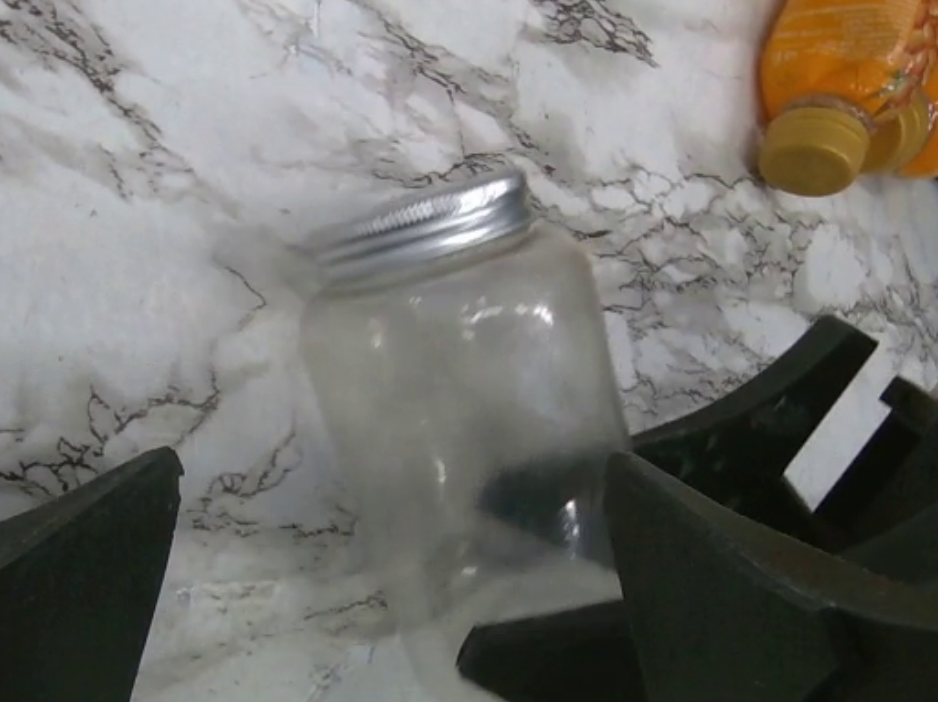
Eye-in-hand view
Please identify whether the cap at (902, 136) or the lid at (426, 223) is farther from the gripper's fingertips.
cap
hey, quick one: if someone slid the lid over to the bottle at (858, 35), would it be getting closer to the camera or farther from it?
farther
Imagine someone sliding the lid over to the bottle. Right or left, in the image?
right
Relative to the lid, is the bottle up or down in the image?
up
